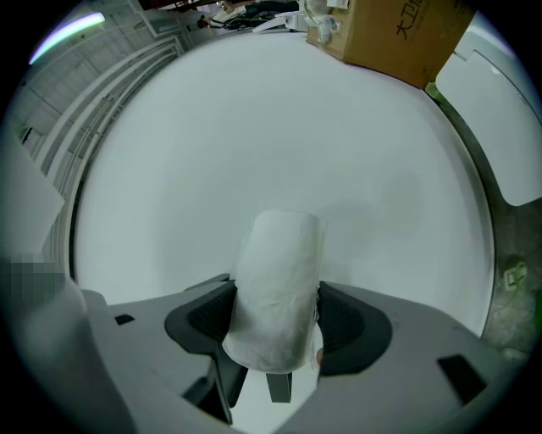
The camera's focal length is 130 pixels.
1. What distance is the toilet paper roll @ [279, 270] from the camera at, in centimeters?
9.5 cm.
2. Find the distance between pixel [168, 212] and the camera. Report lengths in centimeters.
21.7 cm.
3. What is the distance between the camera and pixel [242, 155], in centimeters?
22.7 cm.
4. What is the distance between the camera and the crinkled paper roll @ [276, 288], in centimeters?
9.1 cm.
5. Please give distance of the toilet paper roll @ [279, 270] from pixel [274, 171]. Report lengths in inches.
6.6 in.
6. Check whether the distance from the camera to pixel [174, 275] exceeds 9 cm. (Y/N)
Y.
